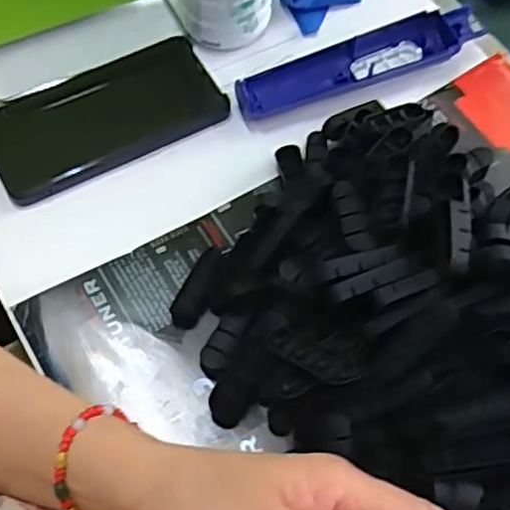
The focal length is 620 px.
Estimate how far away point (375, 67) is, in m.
0.416
